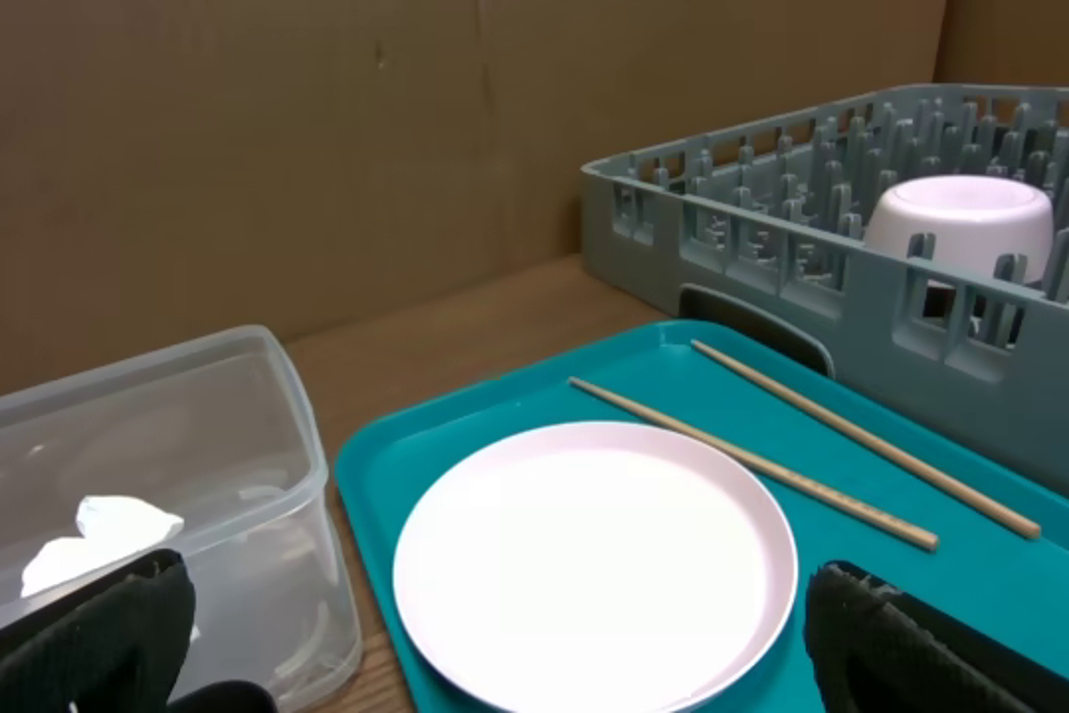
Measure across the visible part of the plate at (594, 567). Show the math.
Physical size ≈ 18.2 cm
Opposite edges: (394, 567), (796, 567)
Size in the image = 796 - 394 = 402 px
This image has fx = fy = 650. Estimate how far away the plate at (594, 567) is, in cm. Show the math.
Distance from the camera = focal length · physical size / size in the image = 650 · 18.2 / 402 = 29.4 cm
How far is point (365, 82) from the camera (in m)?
0.55
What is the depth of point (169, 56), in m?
0.48
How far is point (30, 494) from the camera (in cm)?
35.4
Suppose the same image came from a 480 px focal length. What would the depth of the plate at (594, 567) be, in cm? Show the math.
Distance from the camera = focal length · physical size / size in the image = 480 · 18.2 / 402 = 21.7 cm
